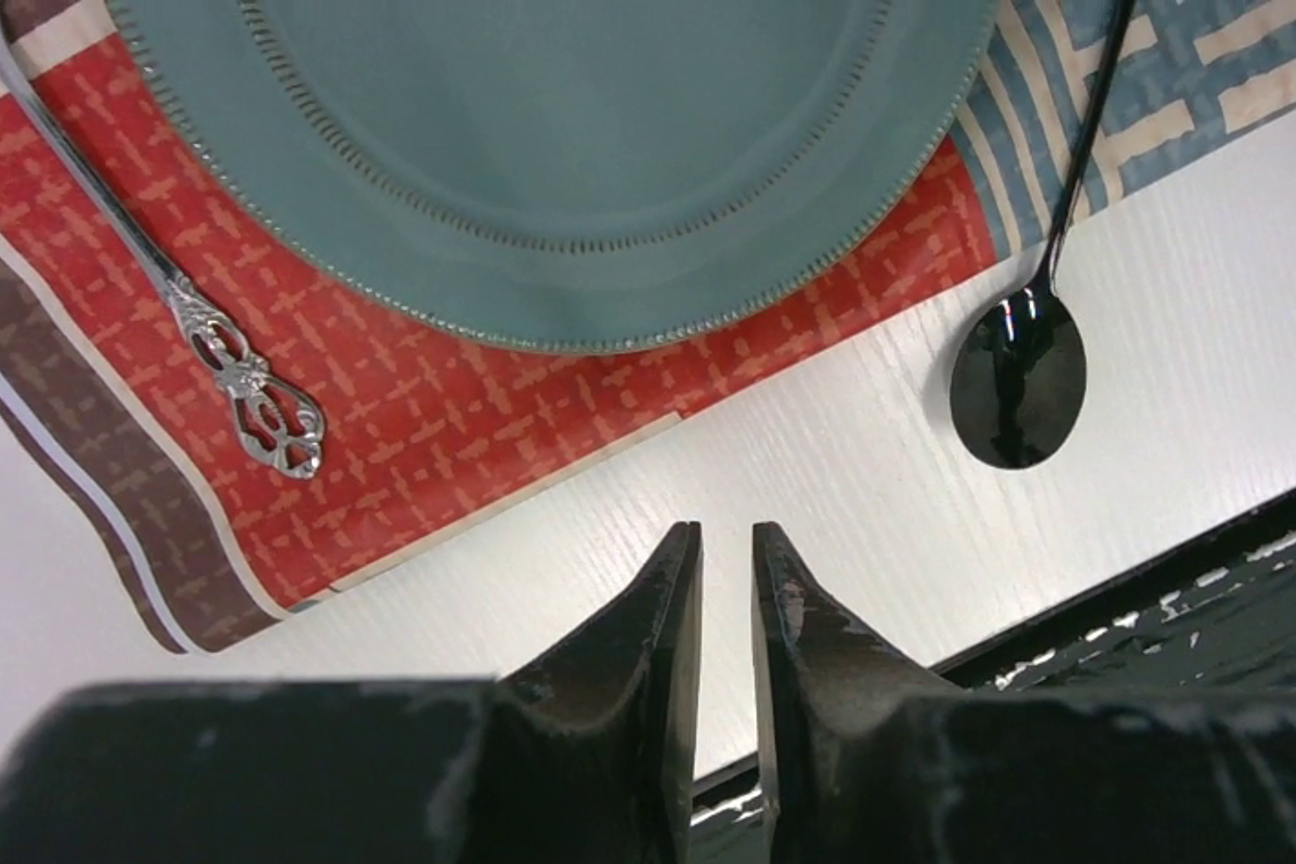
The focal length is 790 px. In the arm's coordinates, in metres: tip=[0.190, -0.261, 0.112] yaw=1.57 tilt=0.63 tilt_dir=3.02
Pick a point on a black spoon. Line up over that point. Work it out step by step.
Black spoon: at (1021, 365)
Spot straight below the gripper: (701, 416)
Offset right in the image ≈ 0.098 m
Offset up in the image ≈ 0.016 m
Image right, in the arm's axes = (cos(yaw), sin(yaw)) = (cos(1.57), sin(1.57)) = (0.001, 1.000)
Image up, in the arm's axes = (-sin(yaw), cos(yaw)) = (-1.000, 0.001)
Move = offset right * image right + offset up * image up = 0.098 * (0.001, 1.000) + 0.016 * (-1.000, 0.001) = (-0.016, 0.098) m
Target = tip + move = (0.190, -0.261) + (-0.016, 0.098) = (0.174, -0.163) m
Length of the move = sqrt((-0.016)^2 + 0.098^2) = 0.099 m
Lined up already (within 0.02 m)? 0.099 >= 0.02, so no
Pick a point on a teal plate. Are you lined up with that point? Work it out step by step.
Teal plate: at (576, 172)
Spot straight below the gripper: (701, 416)
Offset right in the image ≈ -0.033 m
Offset up in the image ≈ 0.072 m
Image right, in the arm's axes = (cos(yaw), sin(yaw)) = (cos(1.57), sin(1.57)) = (0.001, 1.000)
Image up, in the arm's axes = (-sin(yaw), cos(yaw)) = (-1.000, 0.001)
Move = offset right * image right + offset up * image up = -0.033 * (0.001, 1.000) + 0.072 * (-1.000, 0.001) = (-0.072, -0.033) m
Target = tip + move = (0.190, -0.261) + (-0.072, -0.033) = (0.118, -0.294) m
Length of the move = sqrt((-0.072)^2 + (-0.033)^2) = 0.079 m
Lined up (within 0.02 m)? 0.079 >= 0.02, so no
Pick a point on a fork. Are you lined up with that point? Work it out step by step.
Fork: at (281, 445)
Spot straight below the gripper: (701, 416)
Offset right in the image ≈ -0.126 m
Offset up in the image ≈ -0.004 m
Image right, in the arm's axes = (cos(yaw), sin(yaw)) = (cos(1.57), sin(1.57)) = (0.001, 1.000)
Image up, in the arm's axes = (-sin(yaw), cos(yaw)) = (-1.000, 0.001)
Move = offset right * image right + offset up * image up = -0.126 * (0.001, 1.000) + (-0.004) * (-1.000, 0.001) = (0.004, -0.126) m
Target = tip + move = (0.190, -0.261) + (0.004, -0.126) = (0.194, -0.387) m
Length of the move = sqrt(0.004^2 + (-0.126)^2) = 0.126 m
Lined up (within 0.02 m)? 0.126 >= 0.02, so no
